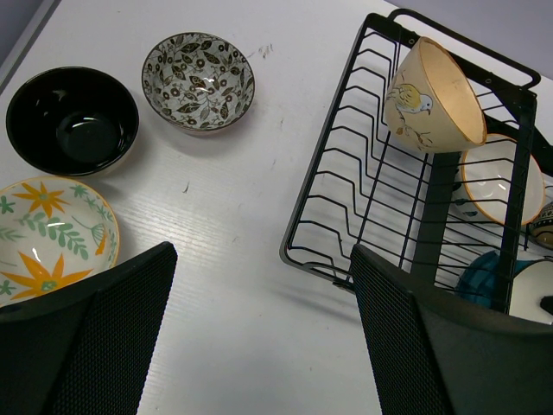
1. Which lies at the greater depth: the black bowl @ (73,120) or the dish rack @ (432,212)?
dish rack
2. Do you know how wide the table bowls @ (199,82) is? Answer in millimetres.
117
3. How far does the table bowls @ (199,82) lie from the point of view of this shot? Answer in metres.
0.403
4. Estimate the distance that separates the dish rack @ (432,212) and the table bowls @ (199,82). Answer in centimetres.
32.5
